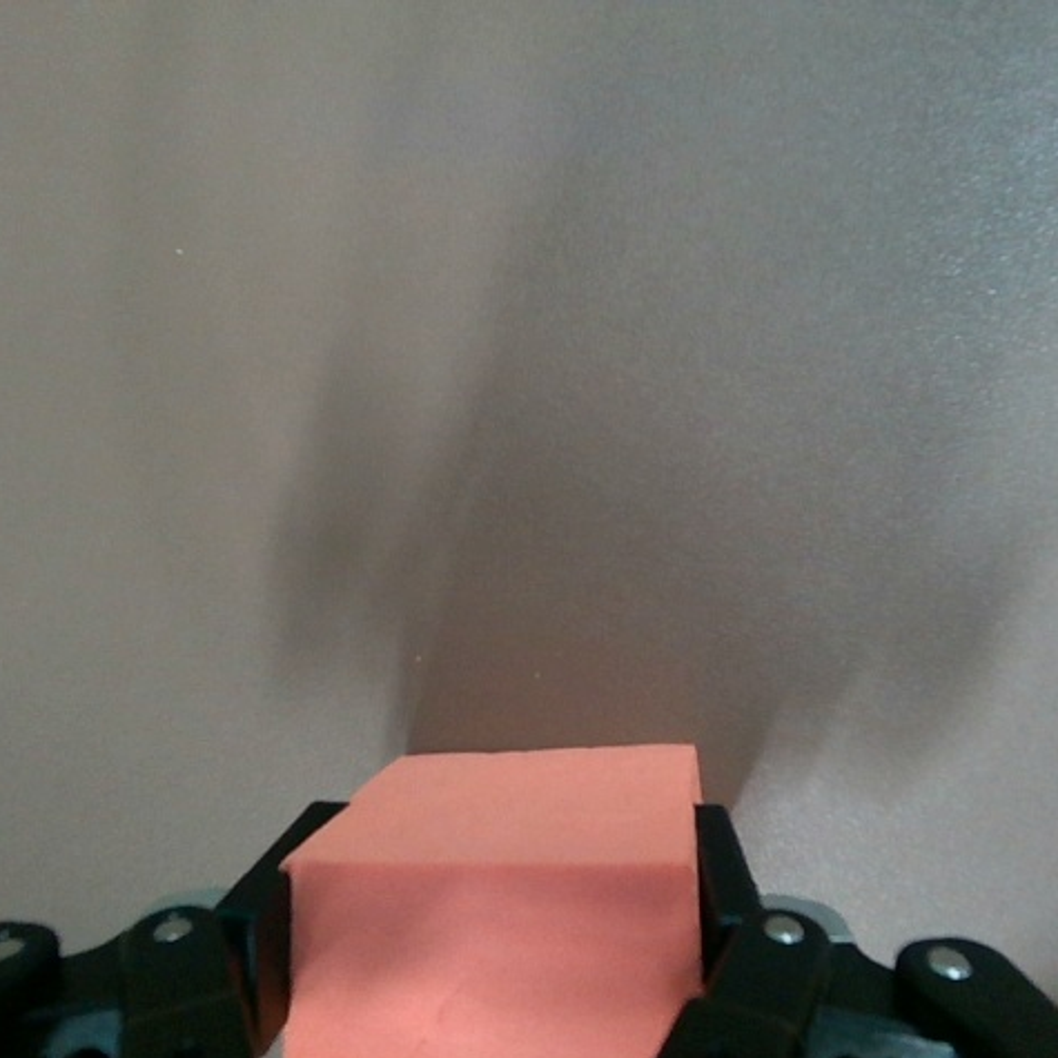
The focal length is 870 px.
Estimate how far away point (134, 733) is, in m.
0.192
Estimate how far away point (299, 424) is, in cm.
18.1
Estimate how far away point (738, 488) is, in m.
0.165
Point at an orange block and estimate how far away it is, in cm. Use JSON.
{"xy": [497, 903], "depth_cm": 11.8}
